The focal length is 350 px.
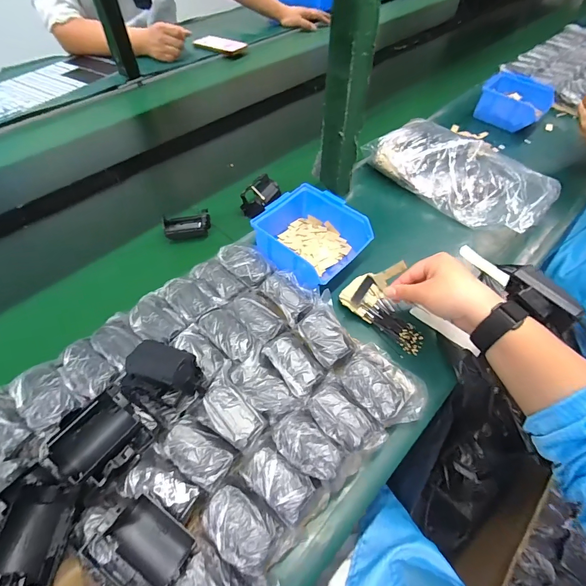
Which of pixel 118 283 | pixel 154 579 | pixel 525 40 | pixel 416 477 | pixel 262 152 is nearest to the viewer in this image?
pixel 154 579

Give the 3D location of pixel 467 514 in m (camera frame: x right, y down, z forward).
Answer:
(0.342, 0.435, 0.678)

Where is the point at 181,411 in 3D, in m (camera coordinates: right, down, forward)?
(-0.111, 0.119, 0.347)

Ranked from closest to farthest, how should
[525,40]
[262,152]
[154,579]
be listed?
[154,579]
[262,152]
[525,40]

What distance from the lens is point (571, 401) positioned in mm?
294

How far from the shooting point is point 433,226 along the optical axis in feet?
1.961

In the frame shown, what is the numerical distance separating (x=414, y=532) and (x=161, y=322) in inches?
18.30

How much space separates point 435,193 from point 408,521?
20.77 inches

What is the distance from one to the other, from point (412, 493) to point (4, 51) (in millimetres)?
1779

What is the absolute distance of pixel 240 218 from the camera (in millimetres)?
590

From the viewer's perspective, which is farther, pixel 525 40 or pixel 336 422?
pixel 525 40

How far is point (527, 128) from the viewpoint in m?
0.780

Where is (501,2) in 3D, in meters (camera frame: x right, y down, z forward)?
(0.893, -1.244, 1.482)

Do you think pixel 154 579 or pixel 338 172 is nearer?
pixel 154 579

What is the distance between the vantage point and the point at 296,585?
0.299 metres

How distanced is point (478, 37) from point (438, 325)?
70.39 inches

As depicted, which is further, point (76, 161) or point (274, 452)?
point (76, 161)

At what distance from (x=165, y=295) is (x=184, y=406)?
0.463ft

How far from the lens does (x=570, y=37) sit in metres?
0.997

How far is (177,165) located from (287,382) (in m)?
0.845

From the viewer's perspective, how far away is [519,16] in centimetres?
154.6

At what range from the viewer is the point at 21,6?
1.138m

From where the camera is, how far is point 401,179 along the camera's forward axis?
2.039 ft
